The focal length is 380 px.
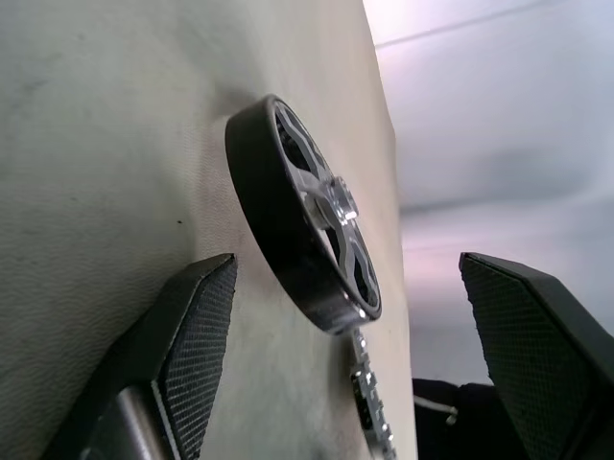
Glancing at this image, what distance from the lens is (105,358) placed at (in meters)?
0.066

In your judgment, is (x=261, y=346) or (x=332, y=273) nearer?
(x=332, y=273)

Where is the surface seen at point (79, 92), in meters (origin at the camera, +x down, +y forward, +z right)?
(-0.028, 0.073, -0.045)

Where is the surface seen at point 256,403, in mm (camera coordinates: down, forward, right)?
(53, 116, -16)

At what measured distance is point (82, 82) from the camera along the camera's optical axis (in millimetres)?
74

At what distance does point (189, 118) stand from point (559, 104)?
977 millimetres

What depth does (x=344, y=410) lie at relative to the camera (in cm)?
20.2

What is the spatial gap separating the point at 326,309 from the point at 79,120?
70 mm

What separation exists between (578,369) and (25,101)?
10.0cm

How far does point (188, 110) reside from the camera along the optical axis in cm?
10.6

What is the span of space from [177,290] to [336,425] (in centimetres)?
14.4

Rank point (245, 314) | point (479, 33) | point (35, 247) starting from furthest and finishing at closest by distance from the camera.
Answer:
point (479, 33), point (245, 314), point (35, 247)

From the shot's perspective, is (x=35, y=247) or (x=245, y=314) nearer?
(x=35, y=247)

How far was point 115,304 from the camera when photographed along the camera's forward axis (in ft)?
0.236

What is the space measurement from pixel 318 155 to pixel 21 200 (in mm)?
108

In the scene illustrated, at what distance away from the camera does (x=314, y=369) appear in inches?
6.64

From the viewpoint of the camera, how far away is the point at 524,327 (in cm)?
7.2

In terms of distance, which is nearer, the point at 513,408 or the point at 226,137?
the point at 513,408

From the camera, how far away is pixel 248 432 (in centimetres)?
10.9

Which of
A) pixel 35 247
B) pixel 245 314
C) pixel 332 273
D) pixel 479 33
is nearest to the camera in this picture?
pixel 35 247

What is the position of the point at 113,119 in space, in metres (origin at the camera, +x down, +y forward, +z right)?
(-0.024, 0.080, -0.042)

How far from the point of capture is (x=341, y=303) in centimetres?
9.7
